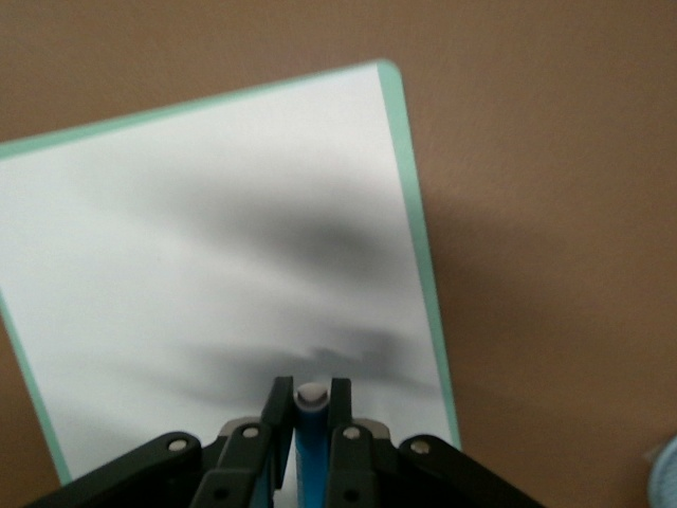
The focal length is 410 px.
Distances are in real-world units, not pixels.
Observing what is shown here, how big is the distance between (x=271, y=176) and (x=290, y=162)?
0.011 meters

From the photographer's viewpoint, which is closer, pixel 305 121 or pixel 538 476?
pixel 305 121

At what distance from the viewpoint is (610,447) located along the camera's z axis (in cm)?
22.0

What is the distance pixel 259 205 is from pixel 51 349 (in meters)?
0.139

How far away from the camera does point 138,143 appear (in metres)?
0.199

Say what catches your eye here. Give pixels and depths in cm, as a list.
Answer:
- blue marker (309, 445): 15.2 cm

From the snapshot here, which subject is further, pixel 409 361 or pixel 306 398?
pixel 409 361

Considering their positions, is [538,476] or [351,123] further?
[538,476]

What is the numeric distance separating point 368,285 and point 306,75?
0.346 feet

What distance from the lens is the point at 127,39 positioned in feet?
0.631

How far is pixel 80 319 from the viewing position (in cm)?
21.4

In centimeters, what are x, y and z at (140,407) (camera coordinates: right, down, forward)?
(-10.9, 8.3, 22.1)

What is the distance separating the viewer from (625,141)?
0.636 feet

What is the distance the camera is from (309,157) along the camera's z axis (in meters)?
0.198

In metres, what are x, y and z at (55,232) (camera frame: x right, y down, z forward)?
(-0.146, -0.012, 0.207)

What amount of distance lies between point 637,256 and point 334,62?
177 mm

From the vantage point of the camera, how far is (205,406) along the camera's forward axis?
0.220 m

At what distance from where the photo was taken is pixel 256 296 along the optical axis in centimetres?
20.9
